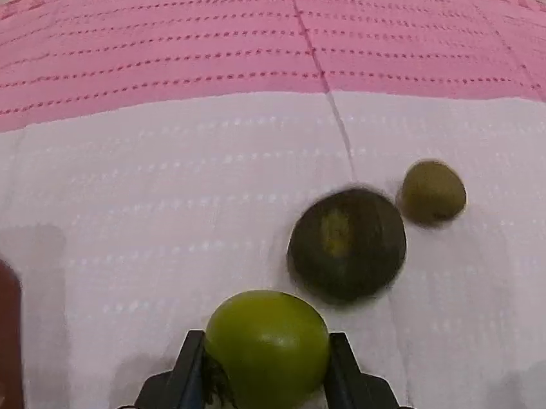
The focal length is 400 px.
Prompt: What's nearer the camera in this picture, the green tomato at (268, 341) or the dark fruit at (346, 251)?
Response: The green tomato sits closer.

Prompt: Find the true width of the dark fruit at (346, 251).
Response: 40 millimetres

